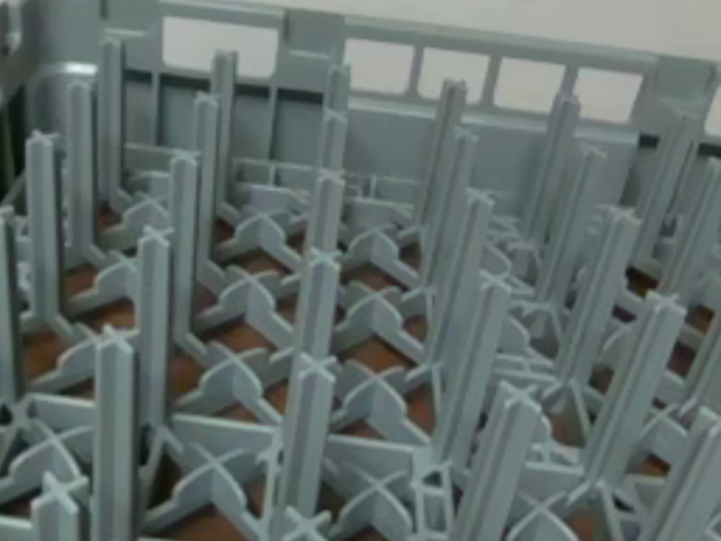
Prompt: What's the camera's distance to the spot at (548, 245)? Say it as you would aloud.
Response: Forty-seven centimetres.

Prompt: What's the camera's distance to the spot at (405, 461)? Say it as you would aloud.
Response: Thirty-three centimetres.

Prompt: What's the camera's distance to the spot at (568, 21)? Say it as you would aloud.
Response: Fifty-eight centimetres.

